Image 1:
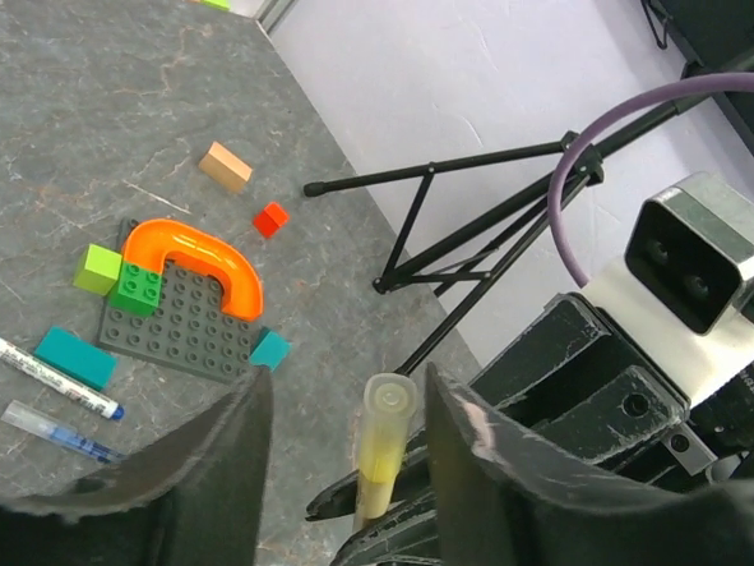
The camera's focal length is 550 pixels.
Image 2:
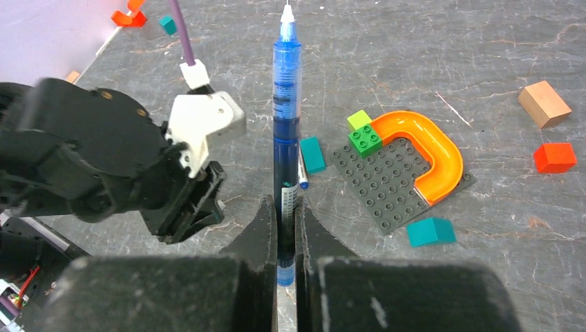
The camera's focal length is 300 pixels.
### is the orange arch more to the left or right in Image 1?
Left

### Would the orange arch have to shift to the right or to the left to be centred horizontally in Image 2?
Left

